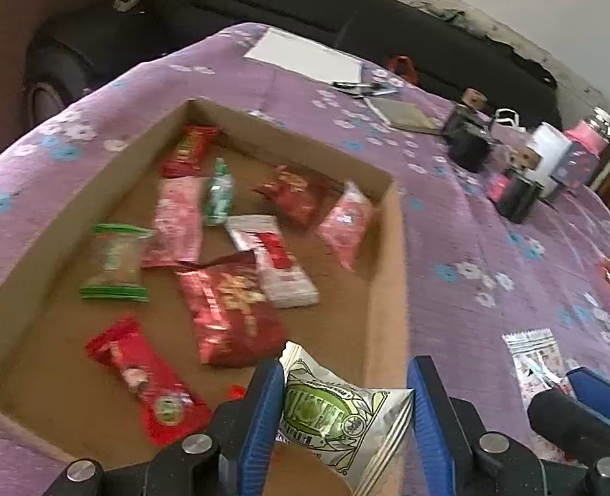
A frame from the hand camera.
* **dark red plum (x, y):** dark red plum not visible
* **the green snack at pixel (337, 415) depth value (m):** 0.11
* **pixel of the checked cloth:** not in this picture
* **the cardboard box at pixel (386, 253) camera distance (m):** 0.29
